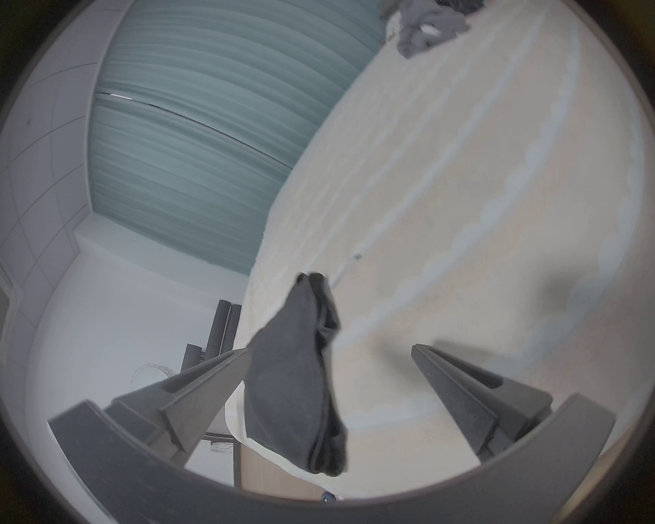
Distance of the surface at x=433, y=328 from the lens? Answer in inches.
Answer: I'd say 3.9 in.
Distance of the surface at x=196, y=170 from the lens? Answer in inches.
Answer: I'd say 49.9 in.
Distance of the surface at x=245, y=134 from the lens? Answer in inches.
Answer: I'd say 45.1 in.
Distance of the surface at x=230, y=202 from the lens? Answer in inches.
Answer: I'd say 61.3 in.
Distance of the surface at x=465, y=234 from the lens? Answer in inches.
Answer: I'd say 3.9 in.
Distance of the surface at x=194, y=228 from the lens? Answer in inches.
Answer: I'd say 67.0 in.
